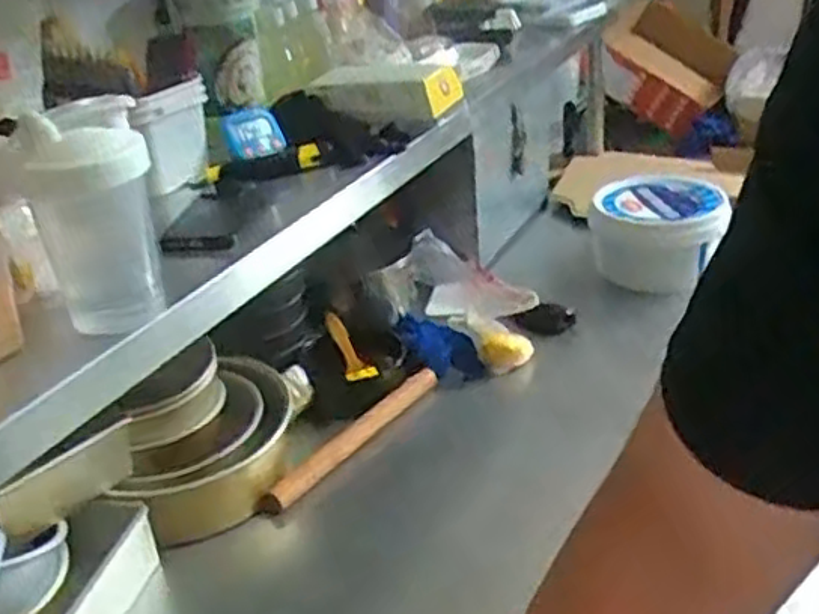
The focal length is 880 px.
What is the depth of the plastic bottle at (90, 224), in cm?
66.4
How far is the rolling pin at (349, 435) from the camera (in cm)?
102.9
